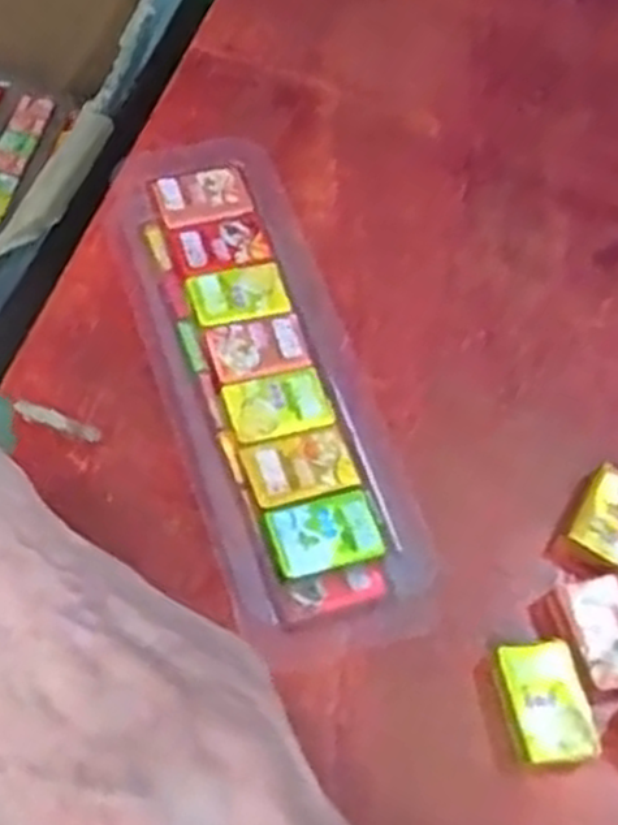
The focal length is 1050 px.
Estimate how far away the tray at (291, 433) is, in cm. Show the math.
Edge pixels: (184, 145), (355, 647)
True size ~ 13.9 cm
Apparent size = sqrt((355 - 184)**2 + (647 - 145)**2) = 530 px
Depth = focal length * true size / apparent size = 1050 * 13.9 / 530 = 27.5 cm
